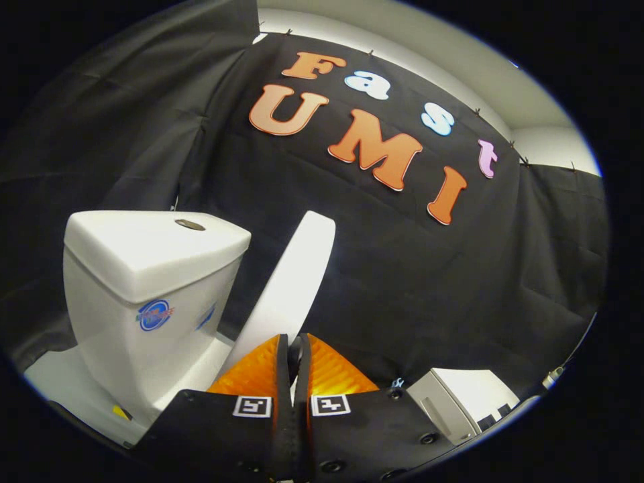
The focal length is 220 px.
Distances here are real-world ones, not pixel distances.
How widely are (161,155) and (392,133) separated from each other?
3.876ft

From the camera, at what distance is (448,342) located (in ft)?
3.581

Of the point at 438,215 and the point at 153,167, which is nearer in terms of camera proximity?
the point at 153,167

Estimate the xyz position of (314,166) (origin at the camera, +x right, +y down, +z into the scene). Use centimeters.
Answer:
(-2.9, -42.0, 99.4)

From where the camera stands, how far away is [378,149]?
961 mm

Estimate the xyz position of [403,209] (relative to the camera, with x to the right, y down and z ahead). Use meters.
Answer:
(0.407, -0.179, 1.007)

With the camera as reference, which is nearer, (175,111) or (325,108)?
(175,111)

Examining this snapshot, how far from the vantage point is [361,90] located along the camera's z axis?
0.906 meters

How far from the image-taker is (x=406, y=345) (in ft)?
3.605

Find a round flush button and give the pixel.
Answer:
(190, 224)

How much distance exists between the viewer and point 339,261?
104.6 centimetres

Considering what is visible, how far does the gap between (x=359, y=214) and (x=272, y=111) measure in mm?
796

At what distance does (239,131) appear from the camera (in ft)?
3.208

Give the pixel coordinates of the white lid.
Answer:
(294, 282)

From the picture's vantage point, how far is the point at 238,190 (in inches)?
40.47

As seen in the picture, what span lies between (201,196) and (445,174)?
1.357 metres

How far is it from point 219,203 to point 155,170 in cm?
41.6

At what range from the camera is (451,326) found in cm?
107.8
